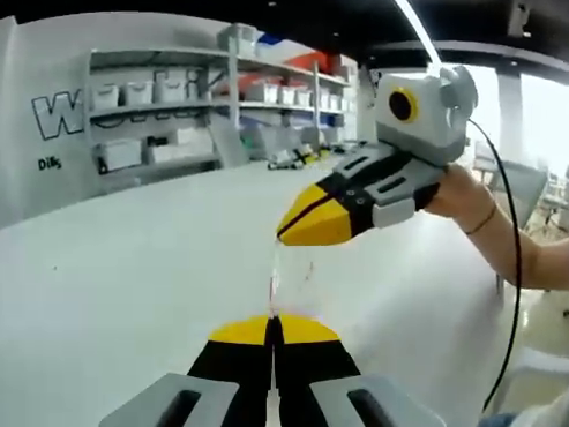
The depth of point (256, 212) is 630 mm.
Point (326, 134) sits 3566 mm from the camera.
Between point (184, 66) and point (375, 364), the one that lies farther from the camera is point (184, 66).
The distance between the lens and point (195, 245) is 452 mm.
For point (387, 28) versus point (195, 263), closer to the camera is point (195, 263).
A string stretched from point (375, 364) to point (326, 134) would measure 3670 mm.
